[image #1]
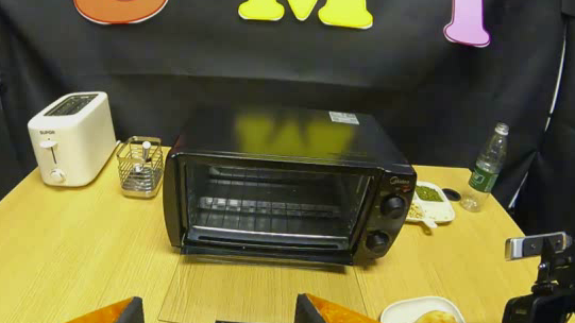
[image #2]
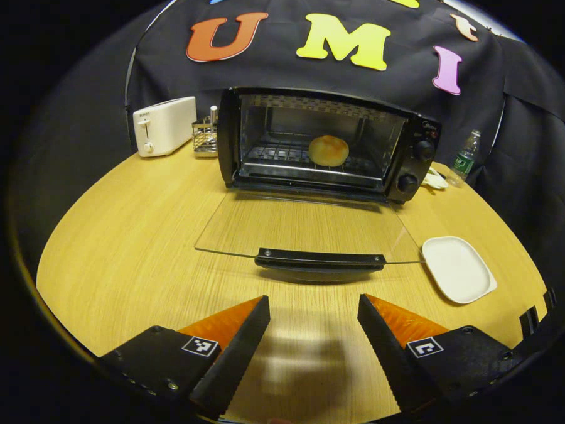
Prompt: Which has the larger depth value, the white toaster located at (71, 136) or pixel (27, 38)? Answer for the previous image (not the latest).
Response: Of the white toaster located at (71, 136) and pixel (27, 38), the one sitting further away is pixel (27, 38).

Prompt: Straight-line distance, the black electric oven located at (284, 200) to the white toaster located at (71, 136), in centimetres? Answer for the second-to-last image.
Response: In the real scene, the black electric oven located at (284, 200) and the white toaster located at (71, 136) are separated by 38.8 cm, point to point.

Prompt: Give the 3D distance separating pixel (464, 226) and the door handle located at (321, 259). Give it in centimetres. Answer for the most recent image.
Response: distance from pixel (464, 226) to the door handle located at (321, 259) is roughly 31.7 cm

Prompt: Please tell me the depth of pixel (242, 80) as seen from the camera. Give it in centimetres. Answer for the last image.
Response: From the lens, pixel (242, 80) is about 53.6 cm away.

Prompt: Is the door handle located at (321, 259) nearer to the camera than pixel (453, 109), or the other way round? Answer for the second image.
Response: Of the two, pixel (453, 109) and the door handle located at (321, 259), the one nearest the camera is the door handle located at (321, 259).

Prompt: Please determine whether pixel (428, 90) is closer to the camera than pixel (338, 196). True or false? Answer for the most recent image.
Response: False

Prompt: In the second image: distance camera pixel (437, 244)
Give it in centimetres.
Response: The distance from the camera to pixel (437, 244) comes out to 22.6 cm.

